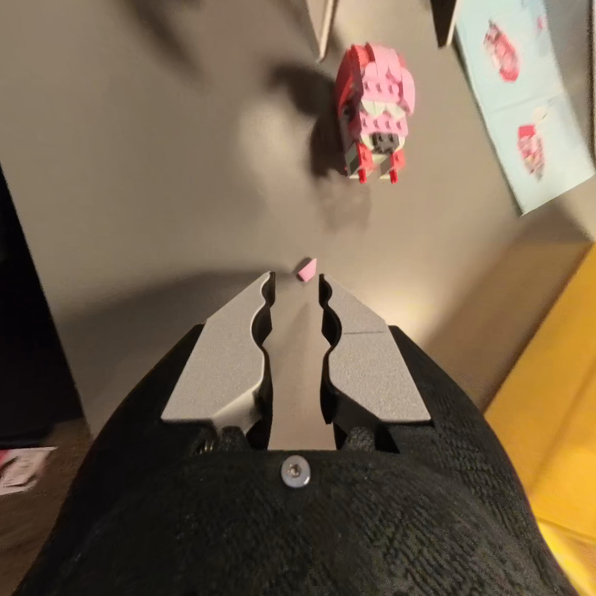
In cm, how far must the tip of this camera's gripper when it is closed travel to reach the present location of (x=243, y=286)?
3.4

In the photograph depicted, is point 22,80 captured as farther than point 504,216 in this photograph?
No

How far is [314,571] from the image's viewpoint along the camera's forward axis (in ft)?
0.127

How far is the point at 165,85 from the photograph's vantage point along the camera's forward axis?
0.484ft

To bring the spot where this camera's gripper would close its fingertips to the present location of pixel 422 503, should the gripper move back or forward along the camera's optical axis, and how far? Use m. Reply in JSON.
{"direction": "back", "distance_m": 0.108}

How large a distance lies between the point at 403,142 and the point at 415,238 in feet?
0.228

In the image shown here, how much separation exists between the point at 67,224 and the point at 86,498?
137 mm

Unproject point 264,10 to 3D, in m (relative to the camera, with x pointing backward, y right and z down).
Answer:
(-0.168, -0.023, -0.193)

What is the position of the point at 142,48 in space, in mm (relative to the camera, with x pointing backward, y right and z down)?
(-145, -90, -144)

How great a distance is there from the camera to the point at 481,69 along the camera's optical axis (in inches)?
8.73

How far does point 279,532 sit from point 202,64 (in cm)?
22.2

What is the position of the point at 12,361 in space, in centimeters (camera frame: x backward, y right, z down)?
(-20.4, -23.3, 5.2)

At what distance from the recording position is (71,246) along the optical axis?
131mm

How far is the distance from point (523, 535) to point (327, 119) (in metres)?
0.216

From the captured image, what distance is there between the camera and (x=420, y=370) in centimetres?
7.6

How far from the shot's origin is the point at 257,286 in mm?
118

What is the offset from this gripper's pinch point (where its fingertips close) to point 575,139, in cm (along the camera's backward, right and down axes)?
(-10.6, 28.7, -15.1)

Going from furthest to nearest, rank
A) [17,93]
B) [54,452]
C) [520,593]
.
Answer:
[54,452] → [17,93] → [520,593]

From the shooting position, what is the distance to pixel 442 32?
14.8cm

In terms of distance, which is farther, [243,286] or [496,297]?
[496,297]

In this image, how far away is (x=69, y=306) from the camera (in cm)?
12.9

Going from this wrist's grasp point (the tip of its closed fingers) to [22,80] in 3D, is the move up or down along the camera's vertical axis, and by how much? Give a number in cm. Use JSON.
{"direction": "up", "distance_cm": 9.7}

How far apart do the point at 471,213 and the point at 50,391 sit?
1.318 feet

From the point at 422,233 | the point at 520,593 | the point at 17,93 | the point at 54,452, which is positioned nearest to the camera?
the point at 520,593

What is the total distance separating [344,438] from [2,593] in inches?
42.04

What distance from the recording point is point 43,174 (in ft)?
0.422

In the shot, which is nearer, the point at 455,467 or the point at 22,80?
the point at 455,467
